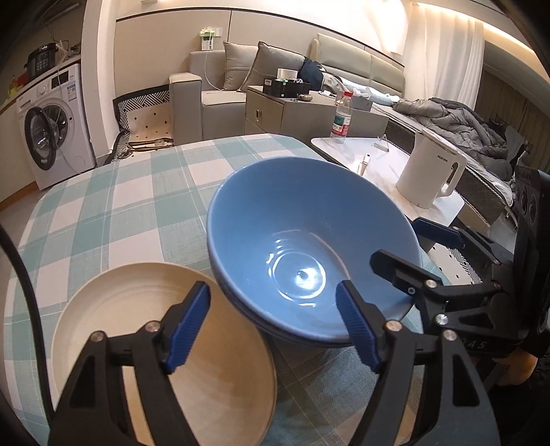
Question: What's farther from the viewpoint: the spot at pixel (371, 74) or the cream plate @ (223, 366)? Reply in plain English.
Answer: Farther: the spot at pixel (371, 74)

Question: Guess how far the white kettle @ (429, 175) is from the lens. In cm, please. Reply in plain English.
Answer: 48.1 centimeters or so.

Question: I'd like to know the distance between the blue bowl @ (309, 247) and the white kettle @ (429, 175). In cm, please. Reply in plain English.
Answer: That's roughly 53.0 centimeters.

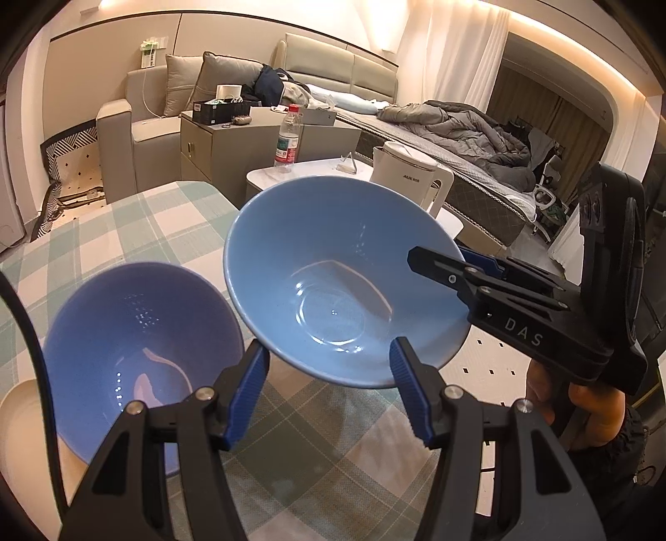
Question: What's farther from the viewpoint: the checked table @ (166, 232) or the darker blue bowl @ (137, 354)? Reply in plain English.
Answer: Farther: the checked table

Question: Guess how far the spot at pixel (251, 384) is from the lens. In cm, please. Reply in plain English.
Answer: 9.1 centimeters or so.

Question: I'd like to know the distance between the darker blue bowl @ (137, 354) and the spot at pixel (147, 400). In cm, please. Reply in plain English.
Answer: That's roughly 4.3 centimeters.

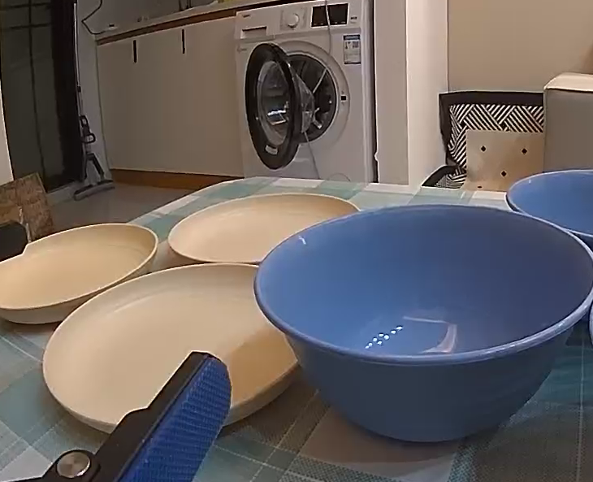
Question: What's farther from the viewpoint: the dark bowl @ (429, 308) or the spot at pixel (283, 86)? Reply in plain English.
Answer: Farther: the spot at pixel (283, 86)

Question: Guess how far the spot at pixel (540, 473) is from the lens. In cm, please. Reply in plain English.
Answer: 19.5 centimeters or so.

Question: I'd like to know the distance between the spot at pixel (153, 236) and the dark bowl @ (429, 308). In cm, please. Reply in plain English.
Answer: That's roughly 29.5 centimeters.

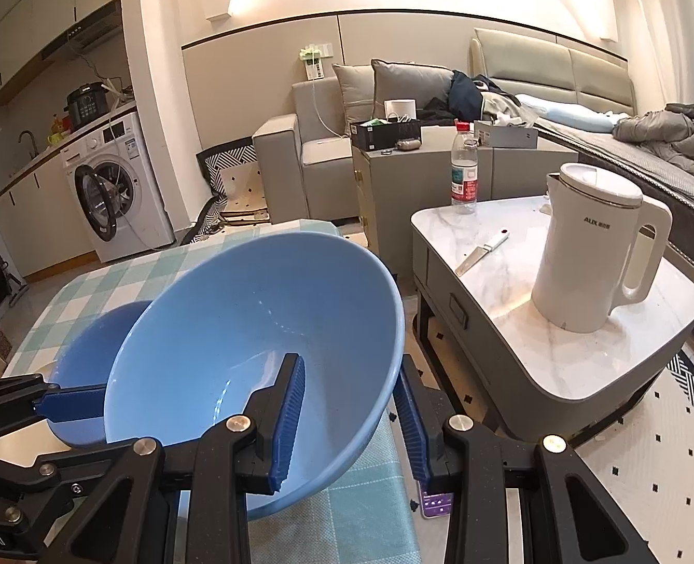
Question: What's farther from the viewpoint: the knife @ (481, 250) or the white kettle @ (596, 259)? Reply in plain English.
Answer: Farther: the knife

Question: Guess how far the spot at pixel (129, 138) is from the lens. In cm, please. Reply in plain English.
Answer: 127.8 centimeters or so.

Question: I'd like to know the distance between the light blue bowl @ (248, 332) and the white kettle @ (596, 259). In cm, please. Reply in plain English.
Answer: That's roughly 42.4 centimeters.

